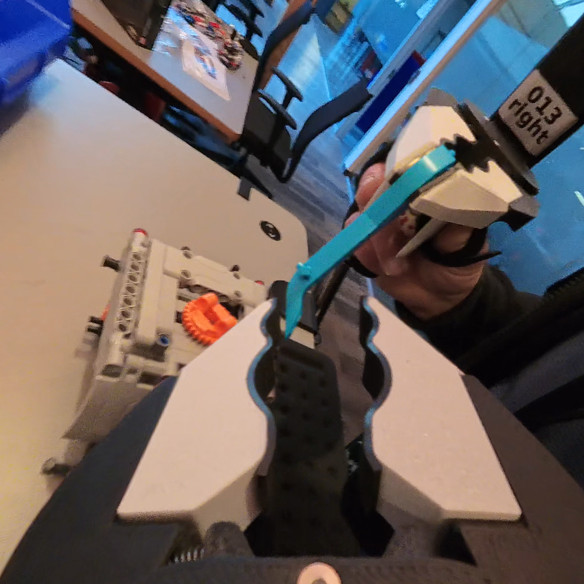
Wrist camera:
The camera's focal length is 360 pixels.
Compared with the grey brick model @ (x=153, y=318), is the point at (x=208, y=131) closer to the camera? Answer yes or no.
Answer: No.
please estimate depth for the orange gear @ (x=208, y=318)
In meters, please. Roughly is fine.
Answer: I'd estimate 0.20 meters.
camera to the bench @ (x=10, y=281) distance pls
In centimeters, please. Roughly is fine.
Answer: Looks like 26 centimeters.
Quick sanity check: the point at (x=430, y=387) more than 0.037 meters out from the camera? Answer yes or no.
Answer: Yes.
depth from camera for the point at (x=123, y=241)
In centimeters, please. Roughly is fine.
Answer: The depth is 34 centimeters.
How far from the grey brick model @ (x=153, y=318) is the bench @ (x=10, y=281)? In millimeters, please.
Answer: Close to 147 millimeters.
